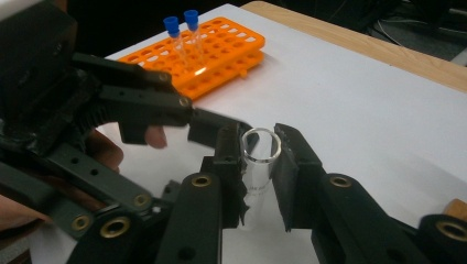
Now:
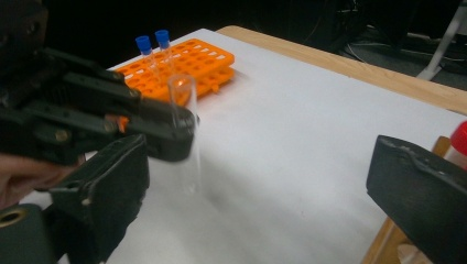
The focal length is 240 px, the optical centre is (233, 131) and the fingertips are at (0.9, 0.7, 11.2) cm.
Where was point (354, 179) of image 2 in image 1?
[394, 183]
